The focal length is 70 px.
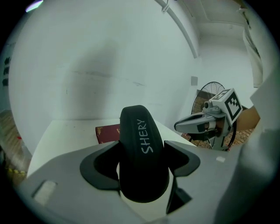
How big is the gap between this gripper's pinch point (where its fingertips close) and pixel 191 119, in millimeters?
160

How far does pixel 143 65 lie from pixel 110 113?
426mm

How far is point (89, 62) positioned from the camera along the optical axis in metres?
0.246

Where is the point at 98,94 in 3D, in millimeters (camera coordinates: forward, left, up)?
(344, 245, 99)

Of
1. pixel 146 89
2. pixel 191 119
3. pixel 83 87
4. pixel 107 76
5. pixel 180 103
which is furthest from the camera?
pixel 180 103

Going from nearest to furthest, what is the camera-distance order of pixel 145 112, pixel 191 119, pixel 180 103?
pixel 145 112
pixel 191 119
pixel 180 103

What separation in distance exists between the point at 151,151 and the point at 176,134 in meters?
0.482

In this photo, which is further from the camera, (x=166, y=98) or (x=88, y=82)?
(x=166, y=98)

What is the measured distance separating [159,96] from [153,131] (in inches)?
25.10

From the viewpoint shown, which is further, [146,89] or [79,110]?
[146,89]

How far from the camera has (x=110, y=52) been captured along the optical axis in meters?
0.284

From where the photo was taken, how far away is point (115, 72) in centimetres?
35.1

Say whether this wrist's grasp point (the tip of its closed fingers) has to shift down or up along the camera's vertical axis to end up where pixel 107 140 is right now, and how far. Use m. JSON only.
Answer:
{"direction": "down", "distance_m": 0.054}

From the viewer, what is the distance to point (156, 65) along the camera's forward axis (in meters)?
0.504

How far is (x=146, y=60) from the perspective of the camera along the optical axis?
430 millimetres

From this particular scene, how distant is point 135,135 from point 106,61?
0.415 metres

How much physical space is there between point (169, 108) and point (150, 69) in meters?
0.611

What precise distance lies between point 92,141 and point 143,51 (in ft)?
2.076

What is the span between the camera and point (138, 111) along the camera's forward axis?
12.5 cm

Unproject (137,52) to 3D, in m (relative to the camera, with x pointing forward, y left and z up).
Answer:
(0.366, 0.026, 0.410)

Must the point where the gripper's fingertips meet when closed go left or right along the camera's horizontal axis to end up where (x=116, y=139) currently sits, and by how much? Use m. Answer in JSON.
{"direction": "left", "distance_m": 0.102}

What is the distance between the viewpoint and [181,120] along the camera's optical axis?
181 mm

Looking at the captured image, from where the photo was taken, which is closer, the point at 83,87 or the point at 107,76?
the point at 83,87

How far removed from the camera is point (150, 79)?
523mm

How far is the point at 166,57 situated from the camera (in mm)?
536

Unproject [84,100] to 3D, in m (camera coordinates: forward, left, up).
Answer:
(0.303, 0.319, 0.062)

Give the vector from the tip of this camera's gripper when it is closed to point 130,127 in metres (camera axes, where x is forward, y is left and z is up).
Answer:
(0.000, 0.026, 0.027)
